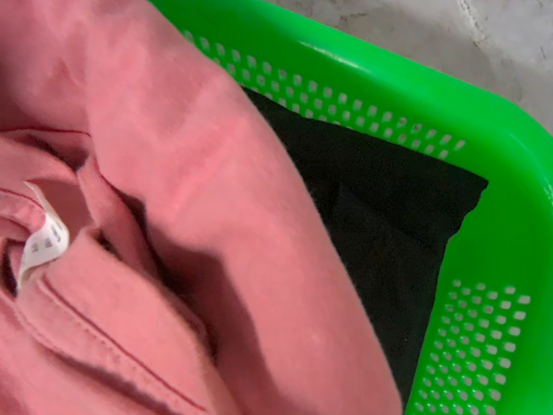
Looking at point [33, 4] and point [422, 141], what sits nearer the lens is point [33, 4].
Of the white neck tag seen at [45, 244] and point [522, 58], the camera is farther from point [522, 58].
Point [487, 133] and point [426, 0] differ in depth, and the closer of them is point [487, 133].
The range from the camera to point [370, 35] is 29.6 centimeters.
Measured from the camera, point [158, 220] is 13.0 centimeters away.
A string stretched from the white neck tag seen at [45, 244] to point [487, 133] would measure 17.5 centimeters.
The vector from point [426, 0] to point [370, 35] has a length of 4.3 centimeters.
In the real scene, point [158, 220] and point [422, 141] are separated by 13.7 centimeters, point to point.
